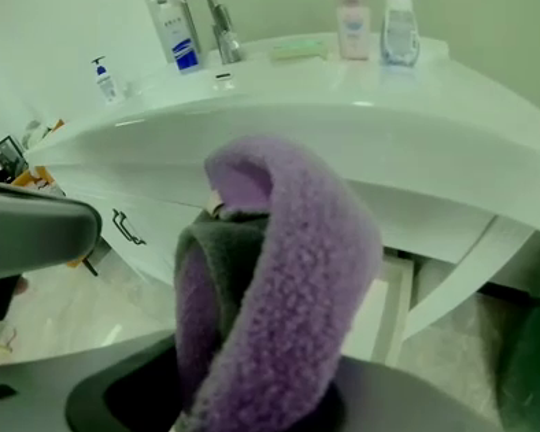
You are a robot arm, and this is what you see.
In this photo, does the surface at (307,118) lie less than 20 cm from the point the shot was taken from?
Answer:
yes
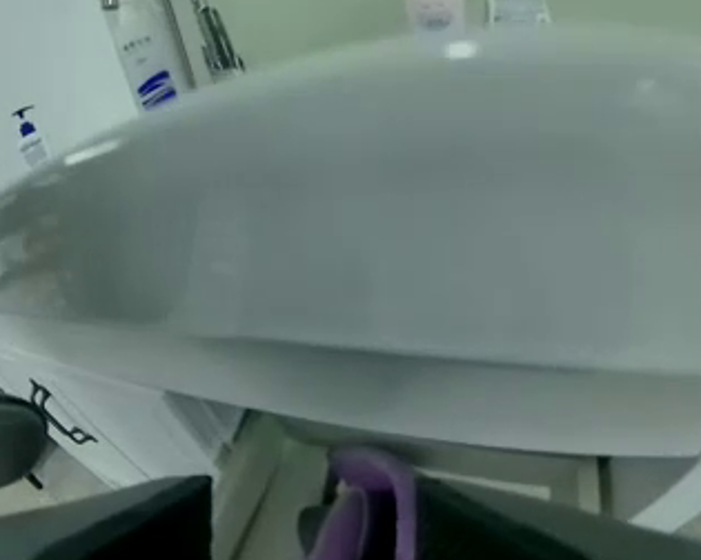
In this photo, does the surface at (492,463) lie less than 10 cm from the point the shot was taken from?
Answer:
no
